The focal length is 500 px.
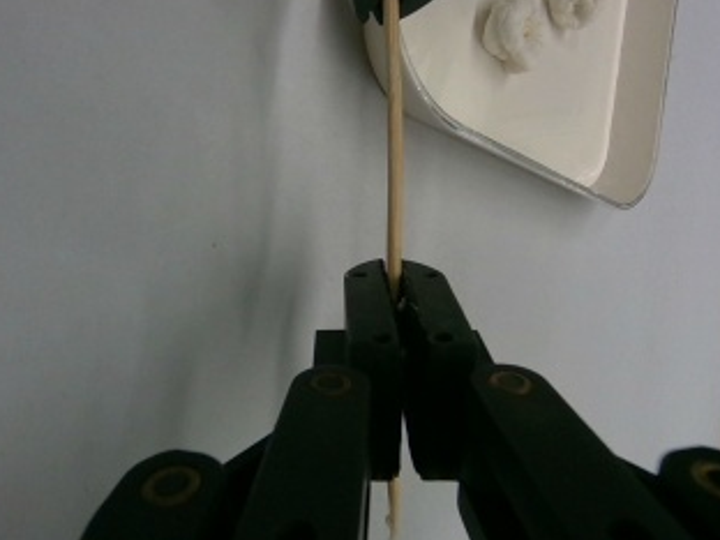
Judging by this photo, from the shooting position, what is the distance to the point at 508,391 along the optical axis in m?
0.065

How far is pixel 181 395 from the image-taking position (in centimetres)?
10.4

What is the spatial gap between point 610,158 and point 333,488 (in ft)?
0.668

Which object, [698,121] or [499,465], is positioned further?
[698,121]

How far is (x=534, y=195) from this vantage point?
18.5 centimetres

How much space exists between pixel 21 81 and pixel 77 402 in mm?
57

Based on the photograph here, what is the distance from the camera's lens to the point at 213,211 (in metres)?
0.106

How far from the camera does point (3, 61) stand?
8.1 centimetres

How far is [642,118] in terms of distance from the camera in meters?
0.207

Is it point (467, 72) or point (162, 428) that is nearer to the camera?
point (162, 428)

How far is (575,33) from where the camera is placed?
0.625 ft

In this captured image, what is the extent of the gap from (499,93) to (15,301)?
14.5cm

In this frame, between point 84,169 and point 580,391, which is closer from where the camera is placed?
point 84,169

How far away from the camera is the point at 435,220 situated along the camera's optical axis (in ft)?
0.497

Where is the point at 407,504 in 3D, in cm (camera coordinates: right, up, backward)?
(1.4, -7.0, -15.1)

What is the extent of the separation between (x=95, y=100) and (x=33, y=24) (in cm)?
1.5

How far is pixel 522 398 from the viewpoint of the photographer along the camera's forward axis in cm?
6.4

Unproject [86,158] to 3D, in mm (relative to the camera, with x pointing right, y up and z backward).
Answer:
(-50, 20, -90)

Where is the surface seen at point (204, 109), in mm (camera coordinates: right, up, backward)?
(-33, 33, -104)

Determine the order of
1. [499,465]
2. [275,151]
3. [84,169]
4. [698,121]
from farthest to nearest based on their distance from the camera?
[698,121] > [275,151] > [84,169] > [499,465]

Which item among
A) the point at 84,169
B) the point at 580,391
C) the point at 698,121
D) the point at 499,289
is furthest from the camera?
the point at 698,121

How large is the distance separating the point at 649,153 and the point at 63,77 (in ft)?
0.674
